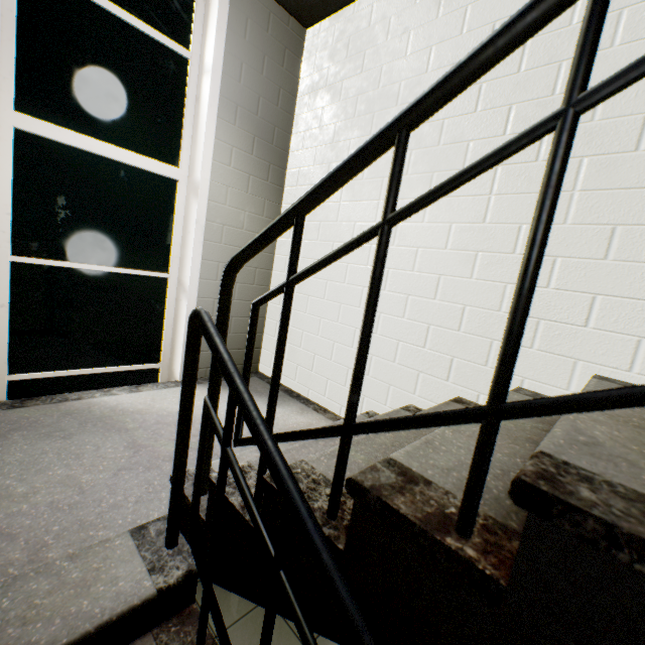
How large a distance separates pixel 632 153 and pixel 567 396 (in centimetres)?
172

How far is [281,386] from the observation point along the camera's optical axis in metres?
3.16

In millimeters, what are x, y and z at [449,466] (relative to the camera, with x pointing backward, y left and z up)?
(-837, -331, -373)

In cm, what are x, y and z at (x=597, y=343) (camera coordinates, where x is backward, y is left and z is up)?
(-158, -134, -10)

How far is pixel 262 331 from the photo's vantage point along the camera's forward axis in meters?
3.44

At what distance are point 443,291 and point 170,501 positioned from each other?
6.07ft

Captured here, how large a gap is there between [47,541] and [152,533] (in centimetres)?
35

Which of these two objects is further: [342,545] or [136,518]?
[136,518]

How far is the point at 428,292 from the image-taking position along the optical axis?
218 centimetres

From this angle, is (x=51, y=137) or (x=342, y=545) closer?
(x=342, y=545)

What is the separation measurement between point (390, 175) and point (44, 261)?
2538 millimetres

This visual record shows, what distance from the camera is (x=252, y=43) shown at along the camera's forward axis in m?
2.71

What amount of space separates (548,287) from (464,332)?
50cm

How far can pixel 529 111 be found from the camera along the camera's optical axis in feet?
5.85

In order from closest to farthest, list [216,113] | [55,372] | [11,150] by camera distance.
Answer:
[11,150], [55,372], [216,113]

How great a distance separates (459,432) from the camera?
1.05 metres

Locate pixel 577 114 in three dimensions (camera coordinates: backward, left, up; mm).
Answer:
(-491, -389, 317)

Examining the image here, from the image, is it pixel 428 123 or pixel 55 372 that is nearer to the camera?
pixel 428 123

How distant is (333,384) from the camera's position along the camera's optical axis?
2766mm

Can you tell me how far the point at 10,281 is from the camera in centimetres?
212

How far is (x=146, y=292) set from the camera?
272 cm

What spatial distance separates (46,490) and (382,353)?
6.60ft

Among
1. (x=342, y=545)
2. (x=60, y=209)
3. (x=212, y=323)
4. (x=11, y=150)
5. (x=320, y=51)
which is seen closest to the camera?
(x=342, y=545)
